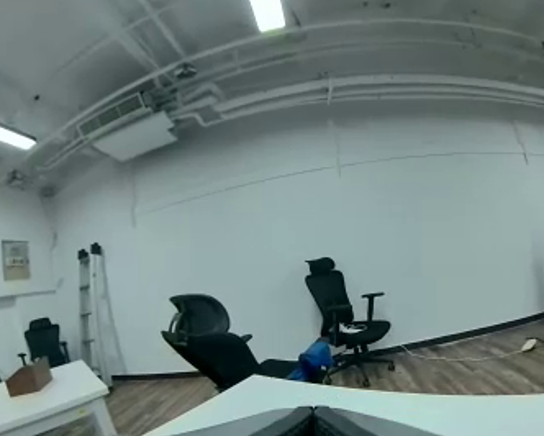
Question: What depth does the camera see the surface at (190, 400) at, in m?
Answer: about 1.933 meters

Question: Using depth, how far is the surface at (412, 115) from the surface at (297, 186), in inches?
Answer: about 62.4 inches

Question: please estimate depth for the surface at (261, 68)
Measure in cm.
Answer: about 269.1 centimeters

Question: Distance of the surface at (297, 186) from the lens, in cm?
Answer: about 263.7 centimeters

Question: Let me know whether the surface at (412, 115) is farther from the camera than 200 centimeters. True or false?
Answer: true

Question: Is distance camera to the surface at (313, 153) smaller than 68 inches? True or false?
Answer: false

